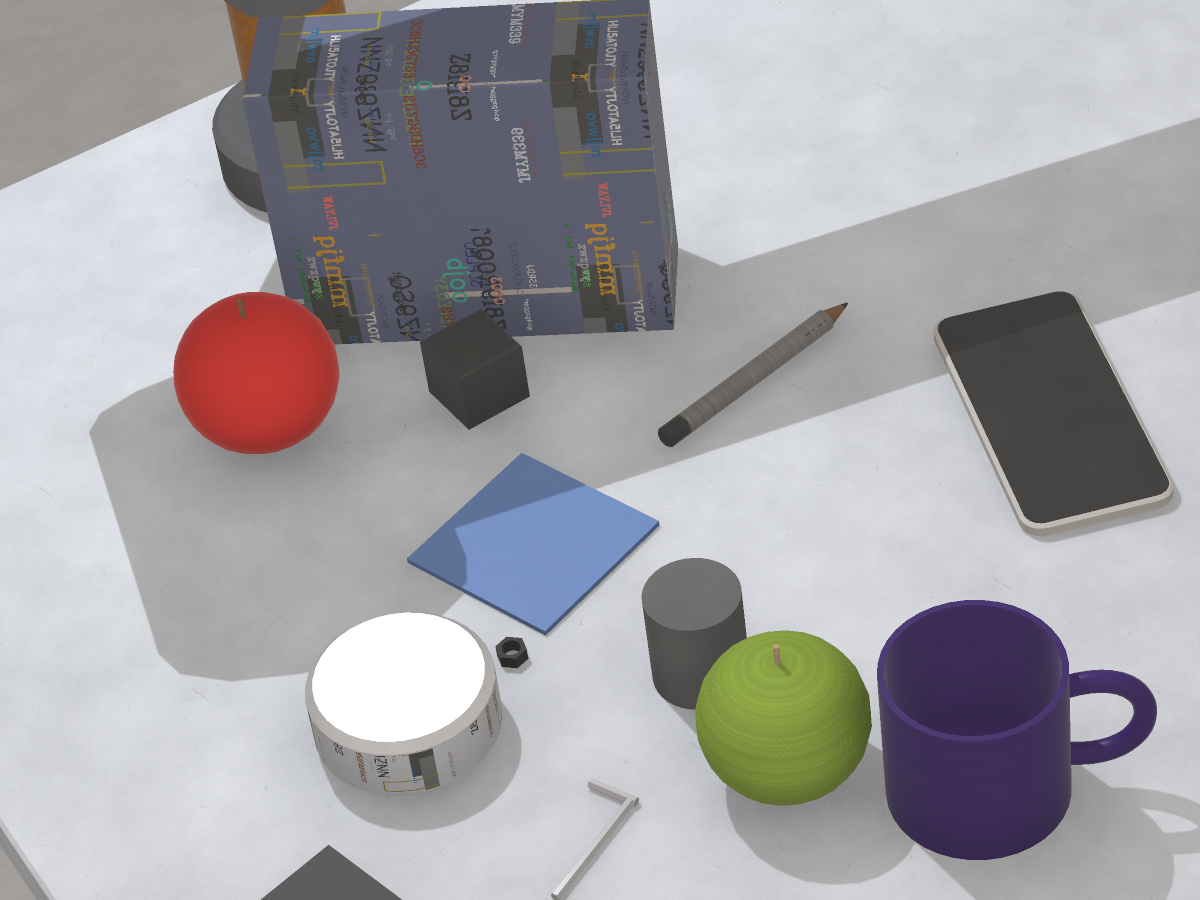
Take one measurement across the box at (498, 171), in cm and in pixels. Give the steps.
Actual span ≈ 19.6 cm
Edge pixels: (261, 184), (667, 162)
Span in pixels = √((667 − 261)² + (184 − 162)²) = 407 px
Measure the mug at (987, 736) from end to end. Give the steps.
Actual span ≈ 10.8 cm
Edge pixels: (921, 845), (1052, 631)
Span in pixels = √((1052 − 921)² + (845 − 631)²) = 251 px
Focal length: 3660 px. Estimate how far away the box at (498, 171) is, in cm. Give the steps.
Depth = focal length × actual span / span in pixels = 3660 × 19.6 / 407 = 176.3 cm
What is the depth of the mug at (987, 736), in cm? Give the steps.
Depth = focal length × actual span / span in pixels = 3660 × 10.8 / 251 = 157.5 cm
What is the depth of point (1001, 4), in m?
1.97
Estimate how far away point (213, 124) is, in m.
1.92
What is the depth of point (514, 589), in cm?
169.1
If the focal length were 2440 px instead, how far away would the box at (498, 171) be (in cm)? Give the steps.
Depth = focal length × actual span / span in pixels = 2440 × 19.6 / 407 = 117.5 cm
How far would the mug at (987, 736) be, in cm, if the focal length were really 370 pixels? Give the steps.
Depth = focal length × actual span / span in pixels = 370 × 10.8 / 251 = 15.9 cm
